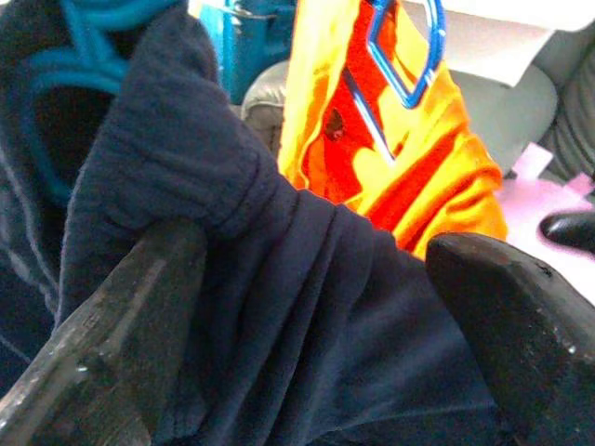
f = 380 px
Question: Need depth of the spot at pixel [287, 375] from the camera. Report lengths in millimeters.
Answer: approximately 100 mm

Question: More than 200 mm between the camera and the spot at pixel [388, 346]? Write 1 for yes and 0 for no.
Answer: 0

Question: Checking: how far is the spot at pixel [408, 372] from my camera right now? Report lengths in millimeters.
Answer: approximately 113 mm

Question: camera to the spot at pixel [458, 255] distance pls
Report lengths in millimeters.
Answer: approximately 88 mm

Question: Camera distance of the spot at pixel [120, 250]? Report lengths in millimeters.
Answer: approximately 92 mm

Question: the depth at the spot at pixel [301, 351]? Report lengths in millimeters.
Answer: approximately 104 mm

